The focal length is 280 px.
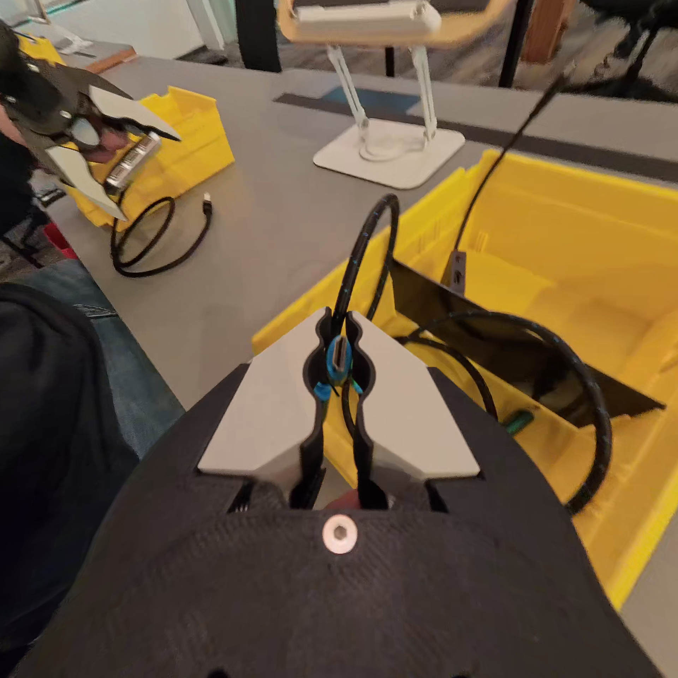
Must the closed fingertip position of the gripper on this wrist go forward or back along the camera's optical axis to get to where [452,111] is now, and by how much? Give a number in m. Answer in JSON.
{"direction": "forward", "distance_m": 0.375}

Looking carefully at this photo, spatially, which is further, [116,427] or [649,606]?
[116,427]

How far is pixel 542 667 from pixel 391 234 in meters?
0.228

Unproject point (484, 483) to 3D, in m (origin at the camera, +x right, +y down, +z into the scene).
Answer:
(0.032, 0.031, 0.062)

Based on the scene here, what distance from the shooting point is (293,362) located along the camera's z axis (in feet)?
0.314

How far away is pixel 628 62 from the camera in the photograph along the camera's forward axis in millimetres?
1834

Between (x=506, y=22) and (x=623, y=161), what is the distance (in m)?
3.626

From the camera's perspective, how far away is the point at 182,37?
12.921 ft

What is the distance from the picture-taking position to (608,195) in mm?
221

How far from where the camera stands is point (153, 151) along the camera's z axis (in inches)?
14.65

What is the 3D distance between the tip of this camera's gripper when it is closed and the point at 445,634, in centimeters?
12.7

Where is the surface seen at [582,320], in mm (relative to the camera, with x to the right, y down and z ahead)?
(230, -18, 269)

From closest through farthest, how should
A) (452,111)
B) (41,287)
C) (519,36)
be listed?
(41,287), (452,111), (519,36)

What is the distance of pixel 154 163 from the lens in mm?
490

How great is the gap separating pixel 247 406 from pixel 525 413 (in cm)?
23.2

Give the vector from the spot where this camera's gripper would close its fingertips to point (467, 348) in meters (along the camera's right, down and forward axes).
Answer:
(0.114, 0.023, 0.102)

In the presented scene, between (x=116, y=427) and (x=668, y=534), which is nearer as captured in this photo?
(x=668, y=534)

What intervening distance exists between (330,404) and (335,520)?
221mm

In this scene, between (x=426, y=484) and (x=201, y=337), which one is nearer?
(x=426, y=484)

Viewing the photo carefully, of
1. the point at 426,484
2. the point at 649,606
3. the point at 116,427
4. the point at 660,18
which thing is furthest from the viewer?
the point at 660,18

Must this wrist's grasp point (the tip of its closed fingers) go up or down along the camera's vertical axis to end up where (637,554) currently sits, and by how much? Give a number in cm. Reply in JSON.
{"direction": "down", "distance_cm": 9.9}

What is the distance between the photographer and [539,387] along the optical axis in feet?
0.727

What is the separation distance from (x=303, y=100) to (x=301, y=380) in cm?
85.9

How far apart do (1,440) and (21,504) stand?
0.078 m

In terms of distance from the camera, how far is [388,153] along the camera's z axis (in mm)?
475

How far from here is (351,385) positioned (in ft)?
0.886

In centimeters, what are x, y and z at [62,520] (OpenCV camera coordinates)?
(-30.0, 19.7, 30.8)
